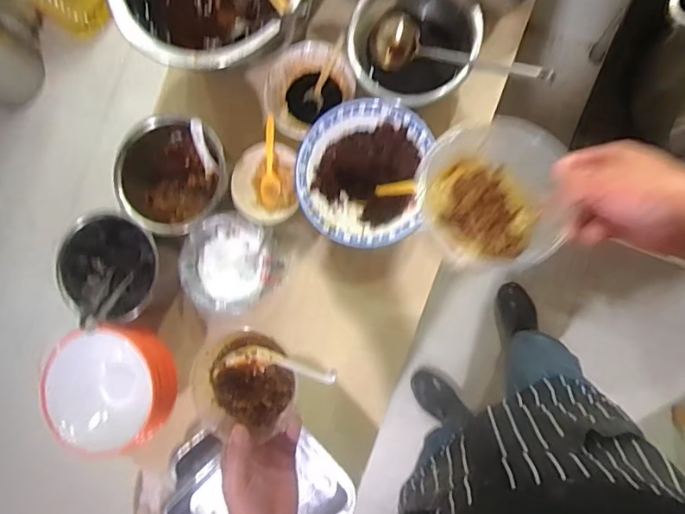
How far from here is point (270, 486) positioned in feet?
1.635

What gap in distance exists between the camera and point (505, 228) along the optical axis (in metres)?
0.463

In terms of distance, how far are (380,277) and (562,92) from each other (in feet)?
3.641

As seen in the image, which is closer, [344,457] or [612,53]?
[344,457]

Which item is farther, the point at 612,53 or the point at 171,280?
the point at 612,53

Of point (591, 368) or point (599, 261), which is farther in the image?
point (599, 261)

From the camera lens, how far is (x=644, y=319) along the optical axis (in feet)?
4.290

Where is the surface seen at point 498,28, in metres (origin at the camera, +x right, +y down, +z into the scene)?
(0.226, -0.332, 0.728)

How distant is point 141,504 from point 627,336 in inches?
49.54

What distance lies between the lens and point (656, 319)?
1301 mm

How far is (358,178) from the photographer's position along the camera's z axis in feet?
2.332

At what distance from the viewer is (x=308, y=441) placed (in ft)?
2.297

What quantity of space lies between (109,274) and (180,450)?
27.6 centimetres

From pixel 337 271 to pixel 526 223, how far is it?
1.105 feet

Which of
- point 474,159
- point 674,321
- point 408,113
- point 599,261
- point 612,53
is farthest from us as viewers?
point 599,261

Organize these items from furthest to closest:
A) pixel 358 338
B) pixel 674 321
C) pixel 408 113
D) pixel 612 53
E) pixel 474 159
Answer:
1. pixel 674 321
2. pixel 612 53
3. pixel 358 338
4. pixel 408 113
5. pixel 474 159

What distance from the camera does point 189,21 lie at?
2.425ft

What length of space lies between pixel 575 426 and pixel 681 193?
1.018ft

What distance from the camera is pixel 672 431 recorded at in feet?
4.421

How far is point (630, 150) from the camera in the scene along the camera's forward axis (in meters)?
0.394

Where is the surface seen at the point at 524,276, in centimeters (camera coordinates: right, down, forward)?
(50.5, 5.4, 139.0)

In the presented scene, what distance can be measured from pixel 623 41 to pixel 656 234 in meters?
0.792

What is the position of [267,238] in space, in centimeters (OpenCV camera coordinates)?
(-10.4, -2.6, 69.0)
